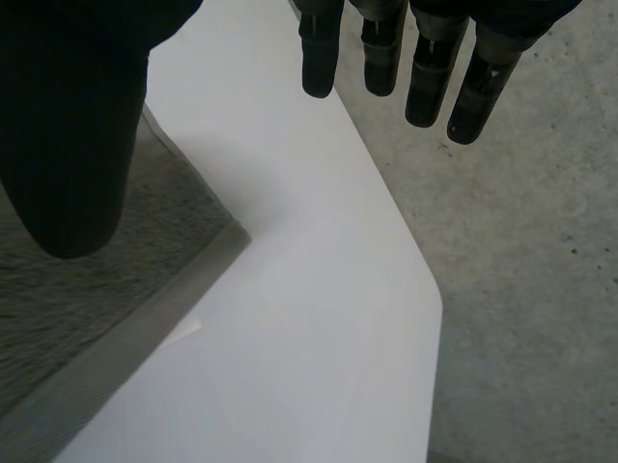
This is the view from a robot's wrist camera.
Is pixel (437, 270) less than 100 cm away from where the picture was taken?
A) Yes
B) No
A) Yes
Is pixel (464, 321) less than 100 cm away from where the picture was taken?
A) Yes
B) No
A) Yes
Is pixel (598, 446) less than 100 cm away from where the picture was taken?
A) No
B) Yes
B) Yes
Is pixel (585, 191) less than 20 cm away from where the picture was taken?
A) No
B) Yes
A) No
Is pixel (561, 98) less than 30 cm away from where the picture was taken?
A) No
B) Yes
A) No
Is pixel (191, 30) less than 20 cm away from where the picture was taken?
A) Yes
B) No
B) No
